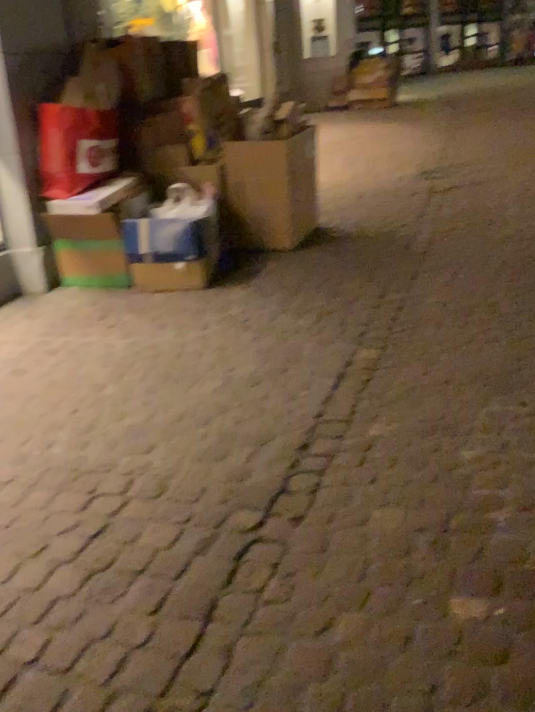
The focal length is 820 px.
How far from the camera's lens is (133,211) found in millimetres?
4344

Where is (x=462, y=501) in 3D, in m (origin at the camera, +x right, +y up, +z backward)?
(0.52, -0.39, -2.21)

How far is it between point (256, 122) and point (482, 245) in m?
1.52

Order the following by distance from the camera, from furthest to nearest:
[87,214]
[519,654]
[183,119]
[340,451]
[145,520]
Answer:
[183,119] → [87,214] → [340,451] → [145,520] → [519,654]

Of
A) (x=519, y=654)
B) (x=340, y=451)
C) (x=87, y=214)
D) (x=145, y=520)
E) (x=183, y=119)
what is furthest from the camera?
(x=183, y=119)

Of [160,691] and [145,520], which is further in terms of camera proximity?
[145,520]

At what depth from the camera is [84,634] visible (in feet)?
6.25

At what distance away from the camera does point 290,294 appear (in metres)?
4.07

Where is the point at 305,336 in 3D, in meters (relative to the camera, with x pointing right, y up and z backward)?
(0.16, 0.08, -3.52)

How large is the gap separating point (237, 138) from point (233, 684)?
3.62 m

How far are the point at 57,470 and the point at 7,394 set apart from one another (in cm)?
72

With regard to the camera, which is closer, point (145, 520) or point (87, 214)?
point (145, 520)

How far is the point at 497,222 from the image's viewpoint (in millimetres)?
4643

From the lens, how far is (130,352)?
3.50m

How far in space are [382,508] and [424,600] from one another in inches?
15.8

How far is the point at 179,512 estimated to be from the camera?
7.72 feet

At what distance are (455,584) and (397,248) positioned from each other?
2.93 metres

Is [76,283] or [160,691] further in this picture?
[76,283]

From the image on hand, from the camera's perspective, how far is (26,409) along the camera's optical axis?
3057 millimetres

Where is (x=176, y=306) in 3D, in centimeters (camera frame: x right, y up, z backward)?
(-46, 25, -406)

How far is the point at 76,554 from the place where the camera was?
7.20 ft

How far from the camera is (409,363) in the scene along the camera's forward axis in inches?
123

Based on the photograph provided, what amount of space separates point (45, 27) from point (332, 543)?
3.73 metres
